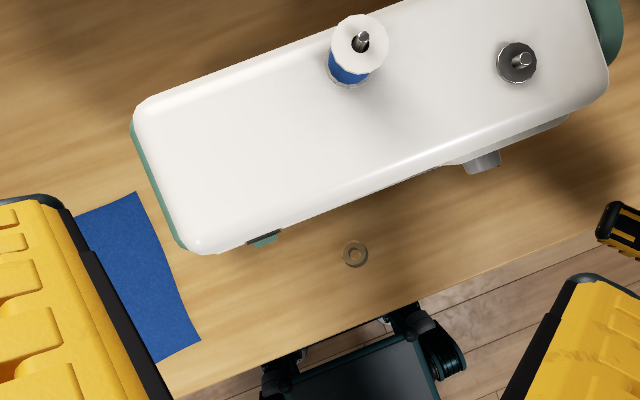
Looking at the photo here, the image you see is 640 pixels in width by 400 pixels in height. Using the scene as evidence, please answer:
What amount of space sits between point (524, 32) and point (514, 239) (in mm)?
319

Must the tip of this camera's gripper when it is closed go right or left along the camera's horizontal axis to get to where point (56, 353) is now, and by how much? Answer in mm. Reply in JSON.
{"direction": "left", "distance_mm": 36}

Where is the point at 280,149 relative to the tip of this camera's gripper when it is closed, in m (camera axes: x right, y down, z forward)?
(-0.022, -0.050, 0.153)

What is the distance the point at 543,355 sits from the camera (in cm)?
8.7

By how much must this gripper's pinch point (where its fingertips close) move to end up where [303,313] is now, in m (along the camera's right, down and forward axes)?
(-0.018, 0.105, 0.414)

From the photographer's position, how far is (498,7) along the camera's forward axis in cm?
27.4

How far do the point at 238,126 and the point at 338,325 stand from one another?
0.33 metres

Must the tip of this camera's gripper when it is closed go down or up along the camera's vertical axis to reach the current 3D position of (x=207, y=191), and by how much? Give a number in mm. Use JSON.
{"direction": "up", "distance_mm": 26}

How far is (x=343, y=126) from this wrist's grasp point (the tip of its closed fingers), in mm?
168

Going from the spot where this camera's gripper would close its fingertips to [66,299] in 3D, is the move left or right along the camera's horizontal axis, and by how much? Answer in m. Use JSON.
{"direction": "left", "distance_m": 0.040}

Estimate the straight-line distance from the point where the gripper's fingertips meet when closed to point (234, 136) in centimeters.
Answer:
16.8

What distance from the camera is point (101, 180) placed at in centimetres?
50.7

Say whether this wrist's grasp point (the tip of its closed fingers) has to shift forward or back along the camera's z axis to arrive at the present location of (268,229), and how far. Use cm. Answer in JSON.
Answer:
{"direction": "forward", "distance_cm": 16.3}

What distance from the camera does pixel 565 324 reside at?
0.09 m

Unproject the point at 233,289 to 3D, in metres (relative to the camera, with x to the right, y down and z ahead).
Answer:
(-0.095, 0.098, 0.523)

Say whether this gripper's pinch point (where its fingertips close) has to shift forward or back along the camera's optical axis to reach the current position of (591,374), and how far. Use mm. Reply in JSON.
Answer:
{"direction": "back", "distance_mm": 36}

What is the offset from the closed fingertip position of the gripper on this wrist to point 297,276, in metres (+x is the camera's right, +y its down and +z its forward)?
(-0.024, 0.064, 0.411)

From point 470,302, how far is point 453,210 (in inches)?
40.13

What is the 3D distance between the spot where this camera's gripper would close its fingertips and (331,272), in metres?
0.42

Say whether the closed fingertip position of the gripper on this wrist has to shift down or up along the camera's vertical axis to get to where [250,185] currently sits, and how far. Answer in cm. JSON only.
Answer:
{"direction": "up", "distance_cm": 2.9}
